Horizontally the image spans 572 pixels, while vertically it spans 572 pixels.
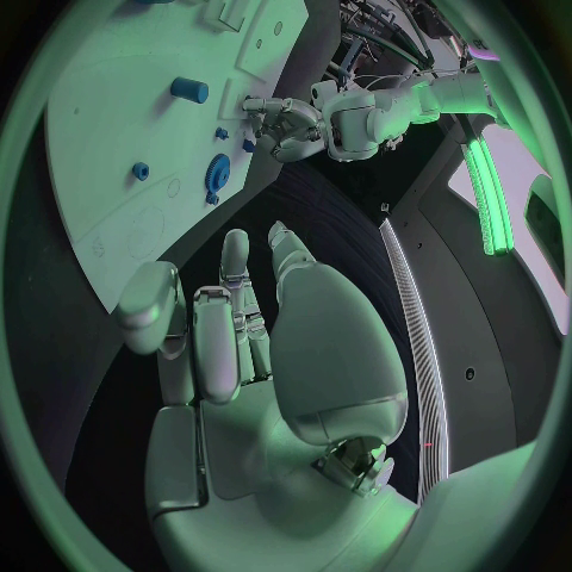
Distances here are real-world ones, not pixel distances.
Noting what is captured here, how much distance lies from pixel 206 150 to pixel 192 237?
153 mm

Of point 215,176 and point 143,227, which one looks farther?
point 215,176

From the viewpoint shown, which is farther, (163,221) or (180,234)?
(180,234)

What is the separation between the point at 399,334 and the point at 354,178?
215.9 cm

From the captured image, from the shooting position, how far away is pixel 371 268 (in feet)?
5.148

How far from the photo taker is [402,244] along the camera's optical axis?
1928 mm

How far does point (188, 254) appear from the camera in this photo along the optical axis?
1.045 feet

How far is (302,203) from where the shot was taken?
5.143 ft

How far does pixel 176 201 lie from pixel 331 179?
2.785m

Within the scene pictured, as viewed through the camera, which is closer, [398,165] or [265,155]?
[265,155]

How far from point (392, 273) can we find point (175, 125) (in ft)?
7.610

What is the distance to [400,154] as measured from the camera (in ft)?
6.745

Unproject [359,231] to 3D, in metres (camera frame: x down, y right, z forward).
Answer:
(-0.565, 1.020, 1.922)

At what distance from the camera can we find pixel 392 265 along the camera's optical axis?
190.2cm

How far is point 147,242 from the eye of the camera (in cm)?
17.2

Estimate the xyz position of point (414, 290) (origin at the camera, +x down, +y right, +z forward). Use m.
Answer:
(0.041, 1.474, 1.431)

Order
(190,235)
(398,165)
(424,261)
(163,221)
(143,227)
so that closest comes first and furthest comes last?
(143,227)
(163,221)
(190,235)
(424,261)
(398,165)

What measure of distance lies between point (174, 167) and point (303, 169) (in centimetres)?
244.3

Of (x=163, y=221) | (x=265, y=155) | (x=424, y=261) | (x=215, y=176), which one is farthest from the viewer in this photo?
(x=424, y=261)

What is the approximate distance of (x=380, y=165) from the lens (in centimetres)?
222.5

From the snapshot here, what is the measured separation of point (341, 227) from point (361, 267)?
18.67 inches

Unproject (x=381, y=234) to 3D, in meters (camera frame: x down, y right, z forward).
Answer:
(-0.719, 1.754, 2.438)

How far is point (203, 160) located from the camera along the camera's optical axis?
0.665 ft
